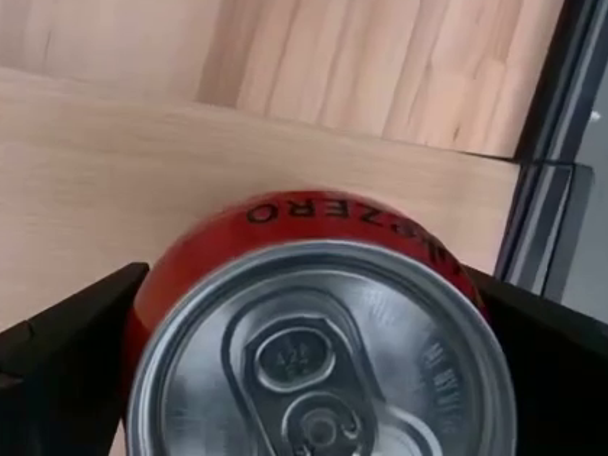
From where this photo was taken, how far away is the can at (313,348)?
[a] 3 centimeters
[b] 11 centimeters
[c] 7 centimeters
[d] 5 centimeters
c
